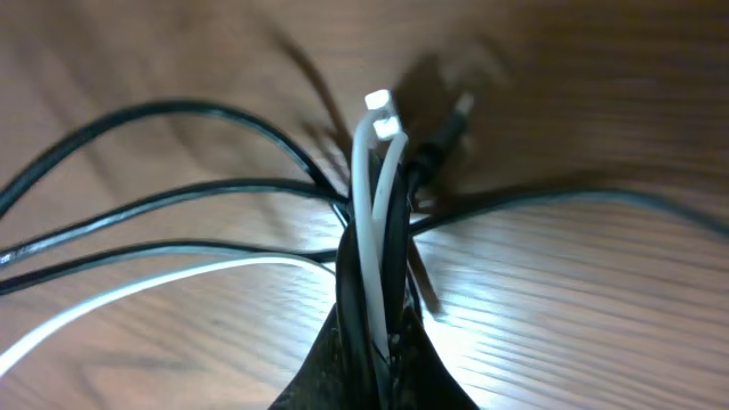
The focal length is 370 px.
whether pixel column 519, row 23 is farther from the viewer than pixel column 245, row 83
No.

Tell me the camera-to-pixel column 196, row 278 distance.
0.17 metres.

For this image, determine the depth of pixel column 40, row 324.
0.22 metres.

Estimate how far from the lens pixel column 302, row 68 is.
0.13 metres.

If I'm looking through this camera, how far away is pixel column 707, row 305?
0.11 metres.

